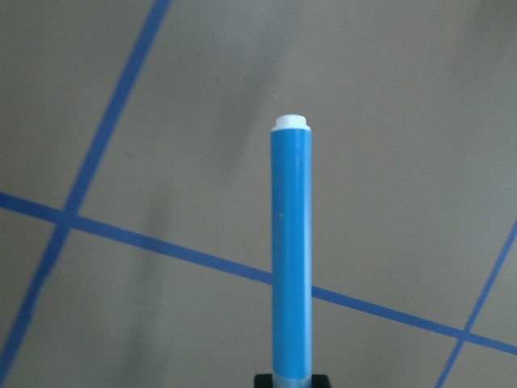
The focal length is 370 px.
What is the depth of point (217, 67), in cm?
26.7
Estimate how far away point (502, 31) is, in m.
0.34
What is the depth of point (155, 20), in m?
0.25
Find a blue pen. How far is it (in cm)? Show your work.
Pixel: (292, 137)
Opposite edges: (272, 251), (310, 251)
Span in the image = 310 - 272 = 38 px
True span ≈ 1.3 cm
Distance from the camera = focal length · true span / span in the image = 370 · 1.3 / 38 = 12.7 cm
